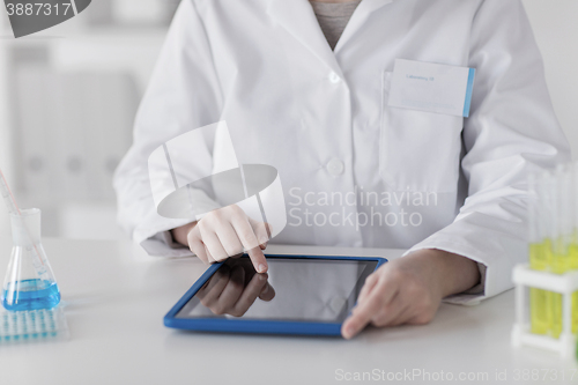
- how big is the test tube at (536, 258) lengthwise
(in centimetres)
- 15.5 centimetres
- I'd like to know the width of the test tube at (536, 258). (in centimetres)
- 1.6 centimetres
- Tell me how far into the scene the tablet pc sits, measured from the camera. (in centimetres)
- 94.3 centimetres
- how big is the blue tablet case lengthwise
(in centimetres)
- 23.8 centimetres
